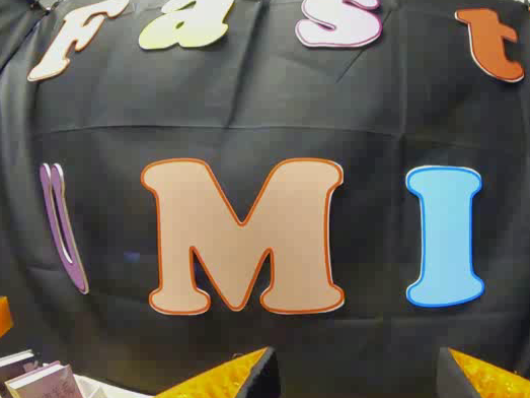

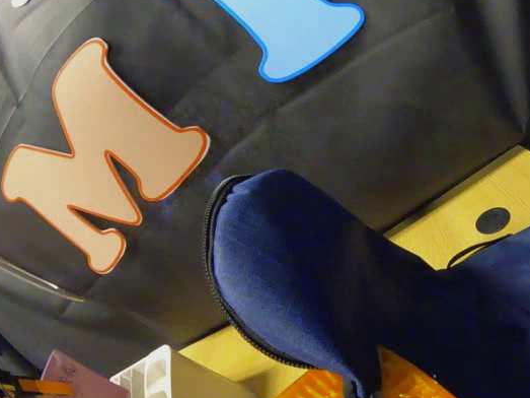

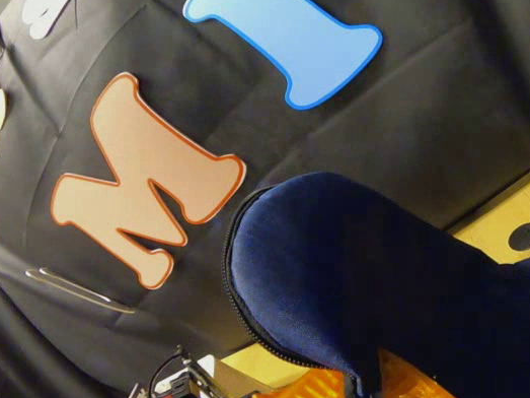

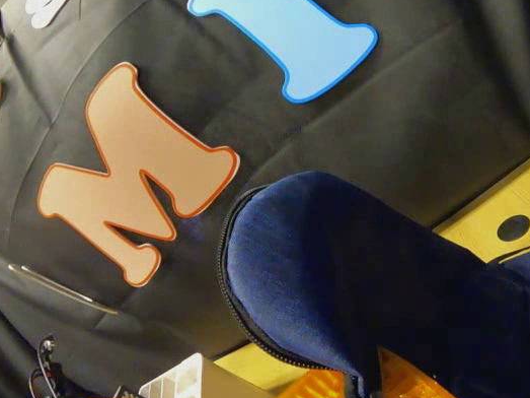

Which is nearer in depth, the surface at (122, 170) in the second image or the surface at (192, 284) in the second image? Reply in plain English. Measured from the camera, the closer of the surface at (122, 170) in the second image and the surface at (192, 284) in the second image is the surface at (122, 170) in the second image.
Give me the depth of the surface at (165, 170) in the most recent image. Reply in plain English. The z-distance from the camera to the surface at (165, 170) in the most recent image is 51.2 cm.
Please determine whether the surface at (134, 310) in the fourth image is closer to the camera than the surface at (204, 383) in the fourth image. No.
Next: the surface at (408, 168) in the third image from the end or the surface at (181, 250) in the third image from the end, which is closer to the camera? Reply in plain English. Out of the surface at (408, 168) in the third image from the end and the surface at (181, 250) in the third image from the end, closest to the camera is the surface at (408, 168) in the third image from the end.
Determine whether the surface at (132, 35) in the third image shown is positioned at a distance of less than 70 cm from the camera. Yes.
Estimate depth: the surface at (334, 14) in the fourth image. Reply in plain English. Measured from the camera, the surface at (334, 14) in the fourth image is 37.1 cm away.
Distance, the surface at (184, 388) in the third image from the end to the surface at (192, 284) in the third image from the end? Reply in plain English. The vector from the surface at (184, 388) in the third image from the end to the surface at (192, 284) in the third image from the end has a length of 24.0 cm.
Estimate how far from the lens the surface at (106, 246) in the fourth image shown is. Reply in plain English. Relative to the camera, the surface at (106, 246) in the fourth image shown sits at a depth of 59.8 cm.
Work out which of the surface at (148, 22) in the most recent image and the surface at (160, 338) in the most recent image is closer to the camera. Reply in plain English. Comparing the surface at (148, 22) in the most recent image and the surface at (160, 338) in the most recent image, the smaller distance from the camera belongs to the surface at (148, 22) in the most recent image.
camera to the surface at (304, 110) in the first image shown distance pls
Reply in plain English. The surface at (304, 110) in the first image shown is at a depth of 59.8 cm.
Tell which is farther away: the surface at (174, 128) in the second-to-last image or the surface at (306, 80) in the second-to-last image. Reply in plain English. Of the surface at (174, 128) in the second-to-last image and the surface at (306, 80) in the second-to-last image, the one with the larger depth is the surface at (174, 128) in the second-to-last image.
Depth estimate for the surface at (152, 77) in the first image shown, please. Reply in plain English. Seen from the camera, the surface at (152, 77) in the first image shown lies at a depth of 64.3 cm.
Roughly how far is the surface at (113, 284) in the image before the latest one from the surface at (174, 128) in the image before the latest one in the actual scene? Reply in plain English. The real-world distance between the surface at (113, 284) in the image before the latest one and the surface at (174, 128) in the image before the latest one is approximately 46.4 cm.
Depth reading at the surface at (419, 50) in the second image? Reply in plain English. The distance from the camera to the surface at (419, 50) in the second image is 35.7 cm.
